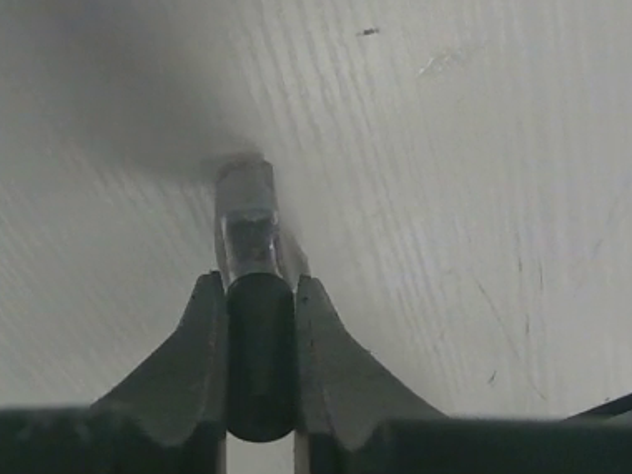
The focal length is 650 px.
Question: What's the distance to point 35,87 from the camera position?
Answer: Roughly 14.5 centimetres from the viewpoint.

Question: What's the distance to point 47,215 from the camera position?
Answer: Roughly 16.4 centimetres from the viewpoint.

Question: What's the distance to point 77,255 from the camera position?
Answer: Roughly 17.3 centimetres from the viewpoint.

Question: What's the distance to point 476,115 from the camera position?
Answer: Roughly 17.8 centimetres from the viewpoint.

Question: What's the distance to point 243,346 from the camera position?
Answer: Roughly 10.0 centimetres from the viewpoint.

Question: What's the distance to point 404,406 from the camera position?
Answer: Roughly 8.0 centimetres from the viewpoint.

